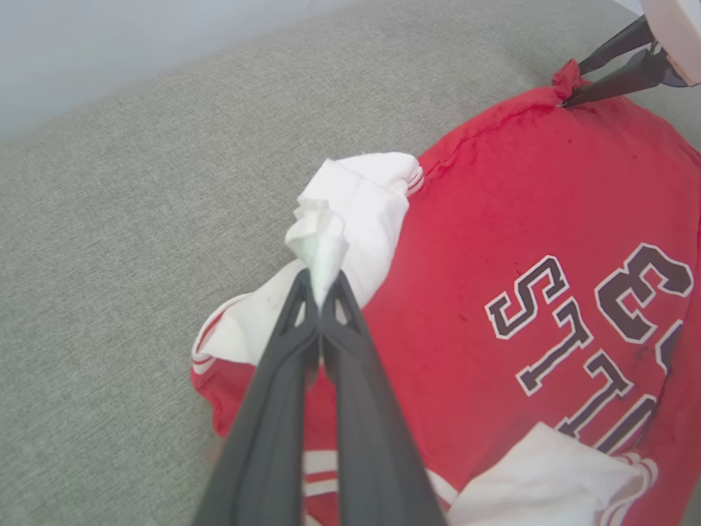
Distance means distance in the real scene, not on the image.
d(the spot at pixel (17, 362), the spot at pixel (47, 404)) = 3.0 centimeters
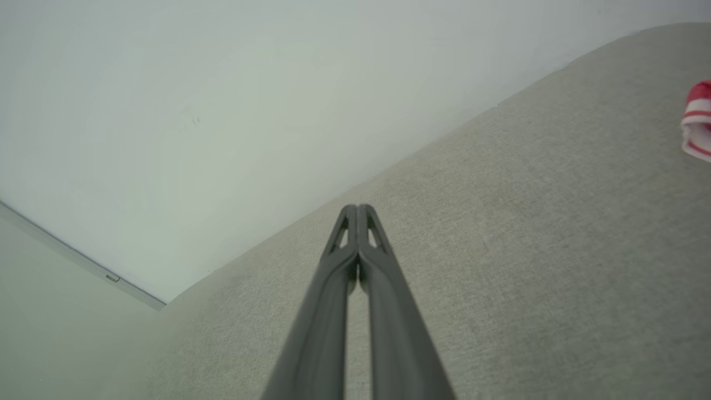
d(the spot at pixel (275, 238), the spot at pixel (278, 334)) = 24.9 centimeters
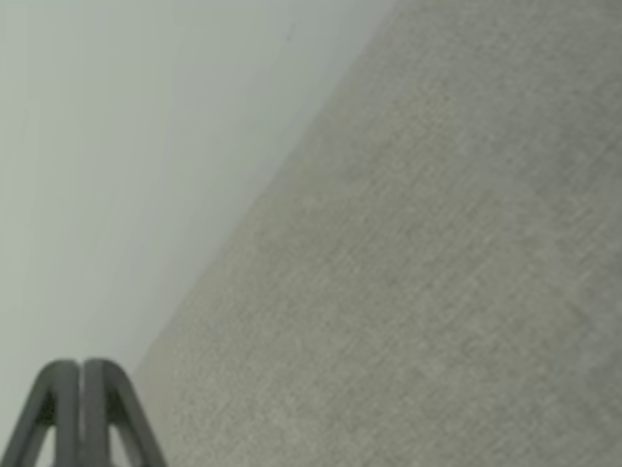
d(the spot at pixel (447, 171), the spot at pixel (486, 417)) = 9.6 centimeters
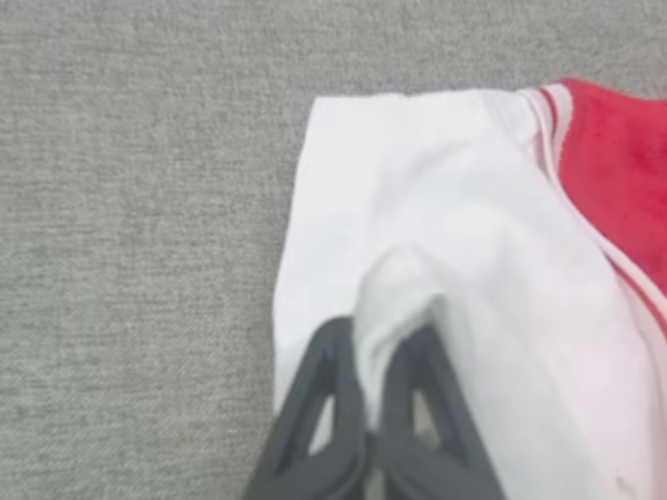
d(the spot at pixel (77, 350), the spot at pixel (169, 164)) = 4.8 centimeters
